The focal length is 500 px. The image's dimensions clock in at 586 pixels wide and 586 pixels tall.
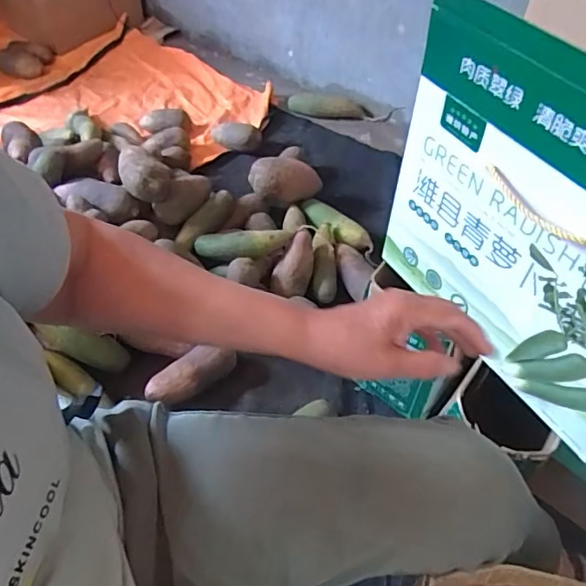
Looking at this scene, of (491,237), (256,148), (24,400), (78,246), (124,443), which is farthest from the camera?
(256,148)

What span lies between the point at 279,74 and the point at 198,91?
0.237m

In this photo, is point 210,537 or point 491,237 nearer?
point 210,537

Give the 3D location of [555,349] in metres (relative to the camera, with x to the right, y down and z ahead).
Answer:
(0.258, 0.056, 0.496)

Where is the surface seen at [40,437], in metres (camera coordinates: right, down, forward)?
(-0.134, 0.076, 0.266)

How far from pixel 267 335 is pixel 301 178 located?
0.753 m

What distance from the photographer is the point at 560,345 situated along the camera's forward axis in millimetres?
488

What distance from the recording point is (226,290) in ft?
1.271

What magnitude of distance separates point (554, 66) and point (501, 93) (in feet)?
0.188

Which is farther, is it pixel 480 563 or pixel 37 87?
pixel 37 87

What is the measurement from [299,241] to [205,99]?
688 millimetres

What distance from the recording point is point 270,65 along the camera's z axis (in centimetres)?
145.0

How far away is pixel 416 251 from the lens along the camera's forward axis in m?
0.627

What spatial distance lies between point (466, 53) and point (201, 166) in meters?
0.918

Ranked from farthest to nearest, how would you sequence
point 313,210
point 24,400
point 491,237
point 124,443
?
point 313,210 → point 491,237 → point 124,443 → point 24,400

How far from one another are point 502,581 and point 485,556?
54 millimetres

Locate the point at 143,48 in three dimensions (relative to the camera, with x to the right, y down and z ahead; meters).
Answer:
(-0.434, -0.710, 1.461)

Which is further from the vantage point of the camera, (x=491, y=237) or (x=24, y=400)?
(x=491, y=237)

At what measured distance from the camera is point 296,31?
1.335 meters

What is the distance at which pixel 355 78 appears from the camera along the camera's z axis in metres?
1.328

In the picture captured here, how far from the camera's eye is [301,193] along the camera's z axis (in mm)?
1075

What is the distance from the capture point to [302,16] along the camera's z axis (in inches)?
50.98

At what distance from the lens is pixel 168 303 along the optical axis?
380 millimetres
